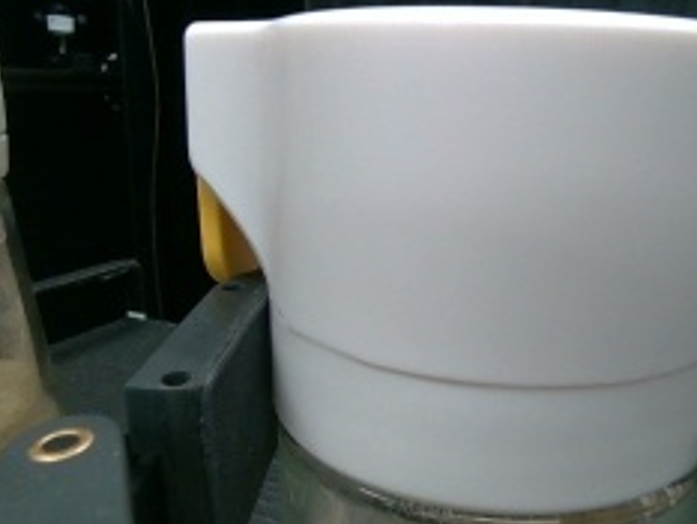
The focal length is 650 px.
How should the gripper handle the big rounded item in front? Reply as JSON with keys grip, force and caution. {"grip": "close evenly on opposite sides of the round body", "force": "light to start, increase only if it slips", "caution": "keep it upright in case it holds something"}
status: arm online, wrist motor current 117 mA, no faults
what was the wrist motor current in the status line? 117 mA
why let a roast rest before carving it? Resting lets the juices settle back into the meat, so less runs out when you cut it.
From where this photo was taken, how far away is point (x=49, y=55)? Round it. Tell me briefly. 119 cm.
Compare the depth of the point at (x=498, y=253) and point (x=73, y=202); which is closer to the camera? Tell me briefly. Looks like the point at (x=498, y=253).
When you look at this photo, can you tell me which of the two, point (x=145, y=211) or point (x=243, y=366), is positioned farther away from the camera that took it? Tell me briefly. It would be point (x=145, y=211).
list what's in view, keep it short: A white rounded object with a clear-looking base, a yellow piece, dark parts with holes, and a dark background.
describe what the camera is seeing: A close-up of a large, smooth white rounded object with a seam around its lower part, next to dark gripper-like parts with holes, against a dark background.
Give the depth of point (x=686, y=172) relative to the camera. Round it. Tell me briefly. Estimated at 6 cm.
